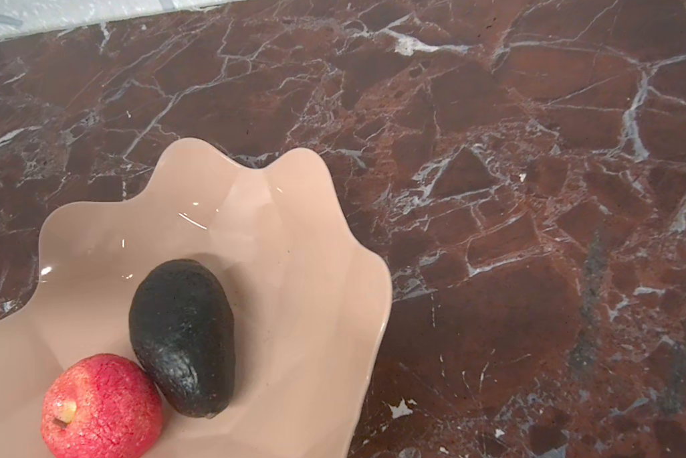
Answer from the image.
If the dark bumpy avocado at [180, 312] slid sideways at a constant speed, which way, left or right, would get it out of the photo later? right
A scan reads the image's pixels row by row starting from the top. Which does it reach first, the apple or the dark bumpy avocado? the dark bumpy avocado
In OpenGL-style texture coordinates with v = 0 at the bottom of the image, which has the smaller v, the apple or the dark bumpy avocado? the apple
